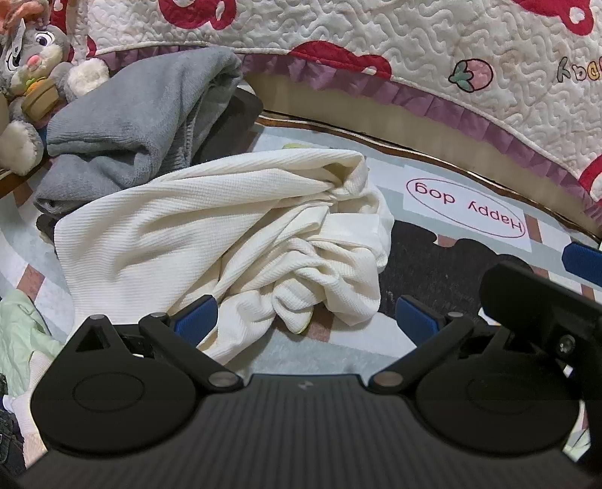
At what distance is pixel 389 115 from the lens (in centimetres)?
47.3

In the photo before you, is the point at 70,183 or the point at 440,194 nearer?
the point at 70,183

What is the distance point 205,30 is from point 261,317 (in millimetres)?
496

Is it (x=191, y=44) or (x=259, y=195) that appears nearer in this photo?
(x=259, y=195)

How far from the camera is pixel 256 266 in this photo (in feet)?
0.887

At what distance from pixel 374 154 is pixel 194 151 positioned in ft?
1.093

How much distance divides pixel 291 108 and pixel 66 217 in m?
0.446

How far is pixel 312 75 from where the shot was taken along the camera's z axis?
42.5cm

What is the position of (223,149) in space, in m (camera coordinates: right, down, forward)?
(-0.101, -0.107, 0.336)

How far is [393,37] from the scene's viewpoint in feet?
1.143

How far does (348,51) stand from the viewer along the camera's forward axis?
1.231 feet

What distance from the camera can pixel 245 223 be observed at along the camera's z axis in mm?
253

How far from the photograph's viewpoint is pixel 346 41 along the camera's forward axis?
1.185ft

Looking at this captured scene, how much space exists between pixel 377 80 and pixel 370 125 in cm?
10.4

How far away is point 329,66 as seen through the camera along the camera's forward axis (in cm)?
40.0

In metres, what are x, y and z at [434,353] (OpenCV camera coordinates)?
(0.038, 0.035, 0.071)

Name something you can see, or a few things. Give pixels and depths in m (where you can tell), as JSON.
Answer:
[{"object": "crumpled cream ribbed garment", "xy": [226, 226], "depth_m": 0.240}, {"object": "floor mat", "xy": [331, 350], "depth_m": 0.300}, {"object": "pale green cloth", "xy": [19, 339]}, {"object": "grey garment", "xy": [128, 117], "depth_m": 0.203}]

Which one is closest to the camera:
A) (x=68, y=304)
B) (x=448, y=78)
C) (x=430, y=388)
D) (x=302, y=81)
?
(x=430, y=388)
